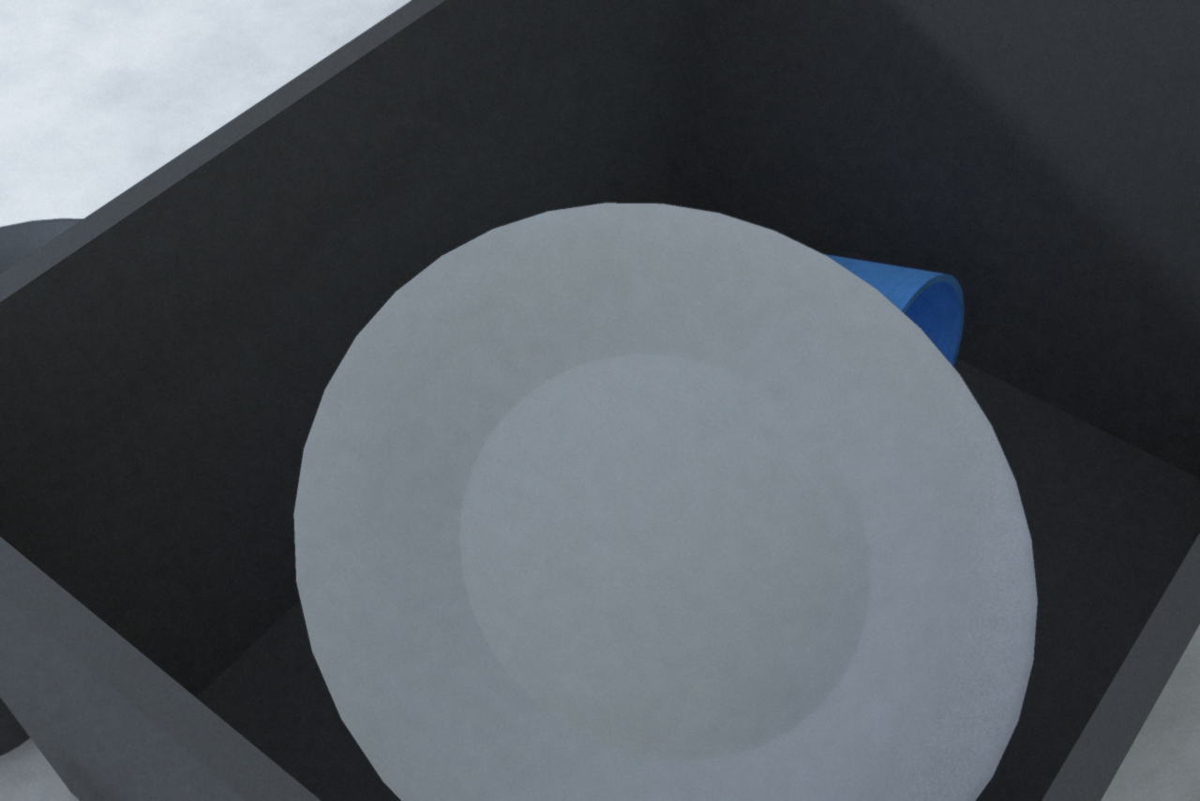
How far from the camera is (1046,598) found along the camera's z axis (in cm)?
54.5

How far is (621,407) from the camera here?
1.532 feet

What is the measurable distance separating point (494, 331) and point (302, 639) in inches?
6.51

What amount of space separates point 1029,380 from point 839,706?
0.774 feet

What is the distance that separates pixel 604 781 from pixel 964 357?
1.013 ft

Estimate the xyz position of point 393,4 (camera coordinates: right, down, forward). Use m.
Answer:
(-0.129, -0.247, 0.836)

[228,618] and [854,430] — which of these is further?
[228,618]

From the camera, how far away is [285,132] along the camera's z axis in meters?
0.42

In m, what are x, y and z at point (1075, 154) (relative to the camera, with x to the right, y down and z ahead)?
(0.185, -0.095, 0.520)

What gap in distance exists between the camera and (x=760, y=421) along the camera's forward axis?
47.7 cm

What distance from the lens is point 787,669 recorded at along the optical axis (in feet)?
1.44

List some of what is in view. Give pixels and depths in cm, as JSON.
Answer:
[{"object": "plate", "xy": [661, 528], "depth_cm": 45.1}]

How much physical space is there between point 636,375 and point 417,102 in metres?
0.12

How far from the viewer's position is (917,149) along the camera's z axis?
0.57 metres

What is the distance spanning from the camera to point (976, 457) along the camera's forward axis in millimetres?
473

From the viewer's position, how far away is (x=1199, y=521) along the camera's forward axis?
0.57m

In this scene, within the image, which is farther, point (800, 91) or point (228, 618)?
point (800, 91)

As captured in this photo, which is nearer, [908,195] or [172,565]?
[172,565]
